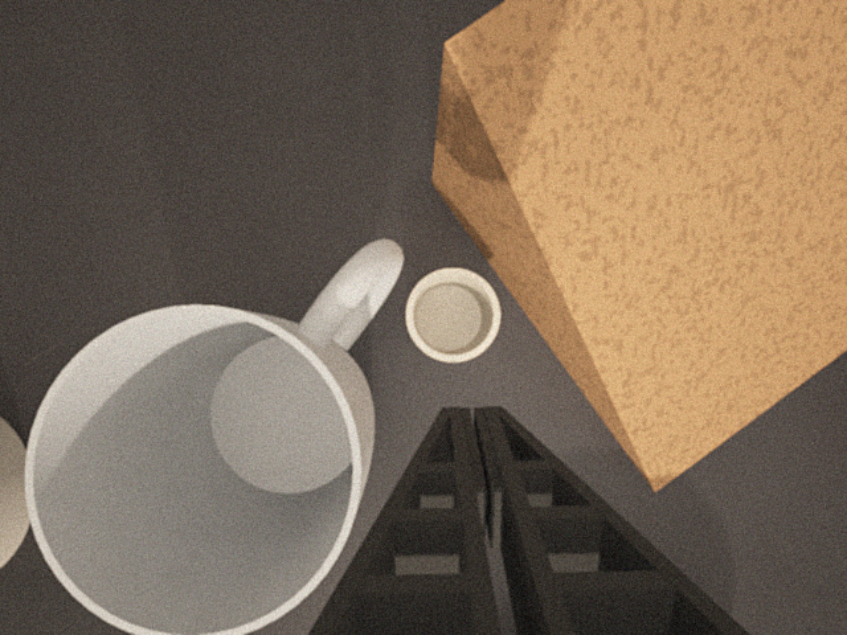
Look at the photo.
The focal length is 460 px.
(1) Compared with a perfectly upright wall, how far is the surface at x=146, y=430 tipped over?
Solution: 3 deg
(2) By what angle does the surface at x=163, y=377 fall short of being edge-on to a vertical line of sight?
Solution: 4 deg
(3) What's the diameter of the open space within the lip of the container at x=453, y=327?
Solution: 3.1 centimetres
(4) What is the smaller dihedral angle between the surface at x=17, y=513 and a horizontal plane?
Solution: 86 deg
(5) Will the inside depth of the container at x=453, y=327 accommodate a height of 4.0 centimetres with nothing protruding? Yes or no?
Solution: no
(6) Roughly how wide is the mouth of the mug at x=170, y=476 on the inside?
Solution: 7.6 centimetres
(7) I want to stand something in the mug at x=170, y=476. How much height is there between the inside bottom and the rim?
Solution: 8.2 centimetres
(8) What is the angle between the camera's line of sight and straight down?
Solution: 2 deg
